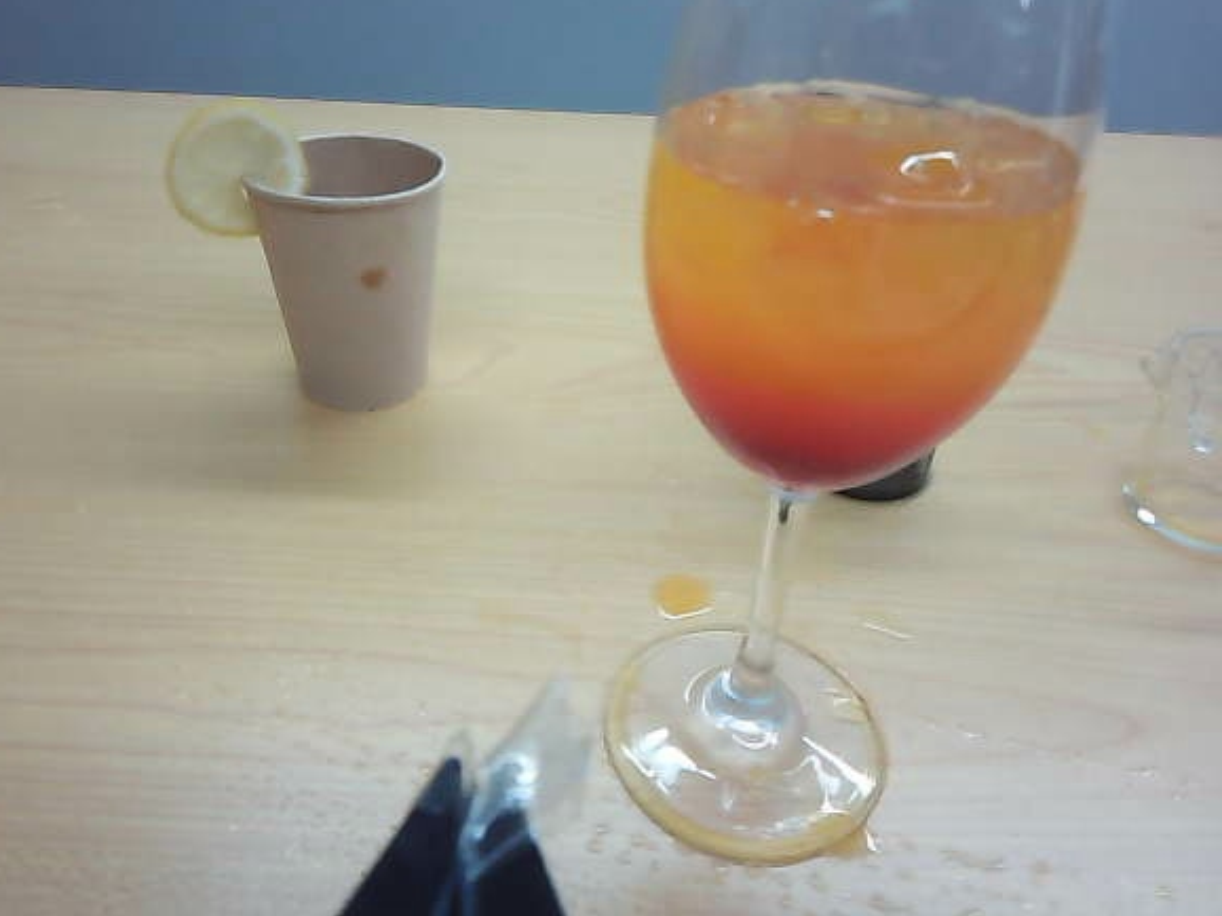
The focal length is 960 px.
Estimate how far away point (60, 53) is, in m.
0.74
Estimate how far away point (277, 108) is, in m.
0.73
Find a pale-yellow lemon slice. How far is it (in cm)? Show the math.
Pixel: (233, 167)
Edges: (182, 216), (271, 123)
Span in the image = √((271 − 182)² + (216 − 123)²) = 129 px
Real span ≈ 4.5 cm
Depth = focal length × real span / span in the image = 960 × 4.5 / 129 = 33.5 cm
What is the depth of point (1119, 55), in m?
0.71
